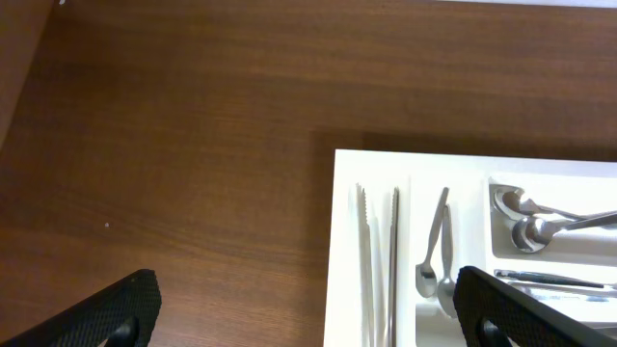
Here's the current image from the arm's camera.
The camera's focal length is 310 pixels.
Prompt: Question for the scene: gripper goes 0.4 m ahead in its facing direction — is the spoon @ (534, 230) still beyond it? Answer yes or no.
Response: no

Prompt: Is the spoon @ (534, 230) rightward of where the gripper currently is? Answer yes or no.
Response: yes

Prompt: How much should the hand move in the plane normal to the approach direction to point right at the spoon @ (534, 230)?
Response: 0.270 m to the right / 0.152 m down

